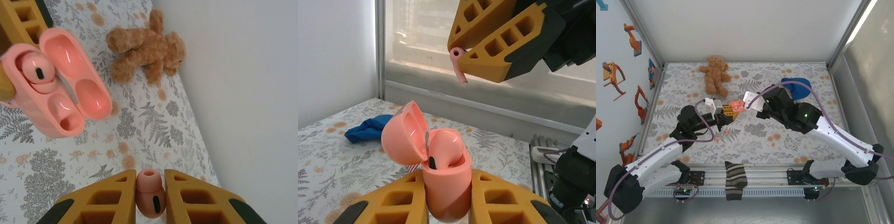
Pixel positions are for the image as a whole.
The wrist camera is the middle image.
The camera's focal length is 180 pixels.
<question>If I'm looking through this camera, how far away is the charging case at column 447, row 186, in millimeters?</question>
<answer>Roughly 70 mm</answer>
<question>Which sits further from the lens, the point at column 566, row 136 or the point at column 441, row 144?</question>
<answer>The point at column 566, row 136</answer>
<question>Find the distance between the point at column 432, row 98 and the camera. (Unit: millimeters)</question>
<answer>Roughly 893 mm</answer>
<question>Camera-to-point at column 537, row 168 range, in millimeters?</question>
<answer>Roughly 559 mm</answer>
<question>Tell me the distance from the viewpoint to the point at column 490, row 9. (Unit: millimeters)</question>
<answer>Roughly 126 mm</answer>
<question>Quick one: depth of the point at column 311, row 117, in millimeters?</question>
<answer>Roughly 640 mm</answer>
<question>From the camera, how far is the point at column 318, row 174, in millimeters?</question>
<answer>Roughly 424 mm</answer>
